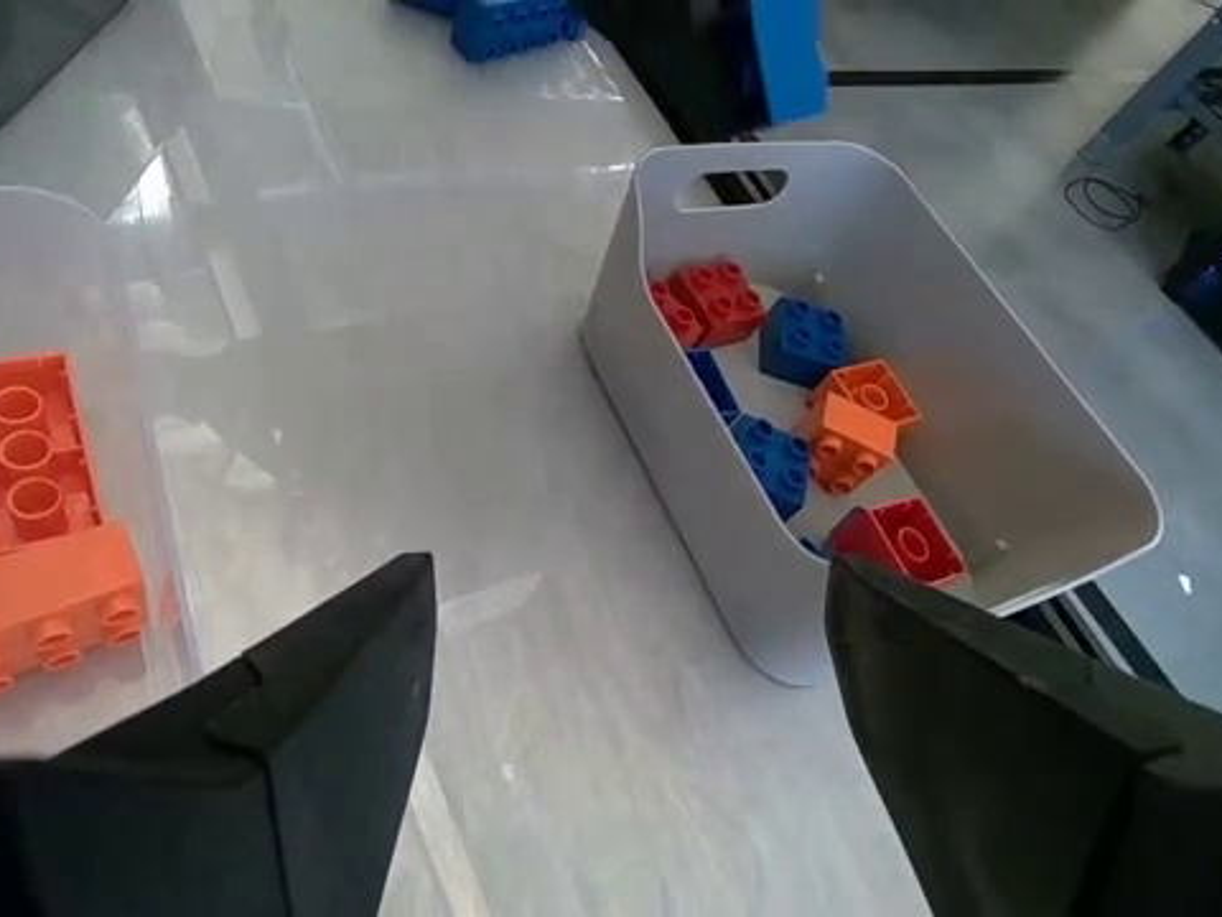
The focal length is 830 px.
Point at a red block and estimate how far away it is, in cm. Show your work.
Pixel: (889, 533)
Edges: (849, 517), (958, 552)
Span in pixels = √((958 − 849)² + (552 − 517)²) = 114 px
Real span ≈ 4.1 cm
Depth = focal length × real span ÷ span in pixels = 830 × 4.1 ÷ 114 = 29.9 cm
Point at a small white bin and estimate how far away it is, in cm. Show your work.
Pixel: (1037, 487)
Edges: (652, 479), (1000, 299)
Span in pixels = √((1000 − 652)² + (479 − 299)²) = 392 px
Real span ≈ 15.5 cm
Depth = focal length × real span ÷ span in pixels = 830 × 15.5 ÷ 392 = 32.8 cm
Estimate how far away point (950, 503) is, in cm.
35.1
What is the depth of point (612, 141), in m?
0.44
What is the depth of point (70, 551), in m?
0.20
